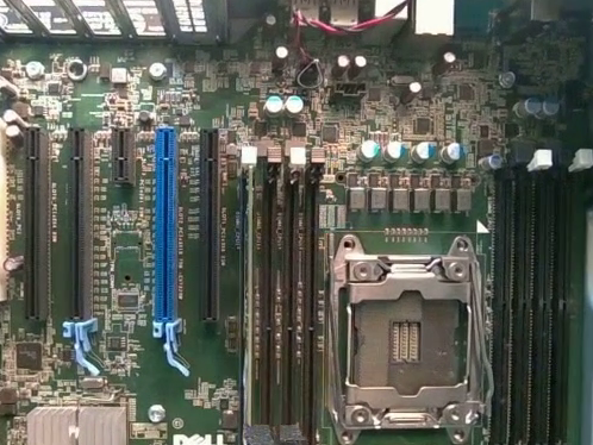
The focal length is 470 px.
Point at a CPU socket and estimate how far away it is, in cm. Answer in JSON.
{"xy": [407, 350], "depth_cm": 23.0}
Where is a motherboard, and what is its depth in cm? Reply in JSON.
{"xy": [314, 240], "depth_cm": 22.5}
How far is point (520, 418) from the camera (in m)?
0.230
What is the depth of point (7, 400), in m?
0.222
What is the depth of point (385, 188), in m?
0.227
